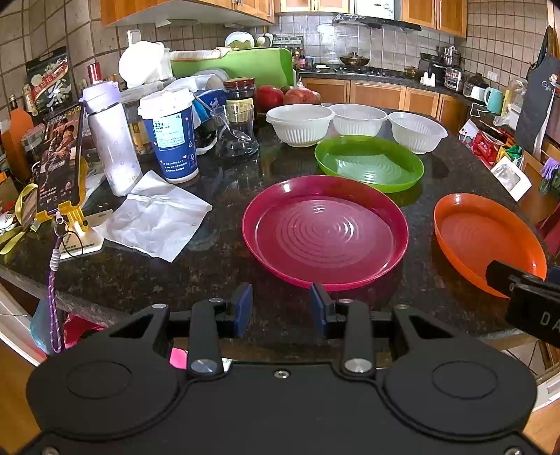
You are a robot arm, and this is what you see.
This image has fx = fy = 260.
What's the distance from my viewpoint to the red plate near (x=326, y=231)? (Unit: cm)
32.7 centimetres
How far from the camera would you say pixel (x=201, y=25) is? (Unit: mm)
1398 millimetres
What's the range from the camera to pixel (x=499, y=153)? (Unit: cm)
152.3 centimetres
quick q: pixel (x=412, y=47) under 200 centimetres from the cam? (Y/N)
N
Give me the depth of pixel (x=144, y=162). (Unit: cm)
50.9 centimetres
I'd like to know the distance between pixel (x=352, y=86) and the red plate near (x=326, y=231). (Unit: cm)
270.3 centimetres
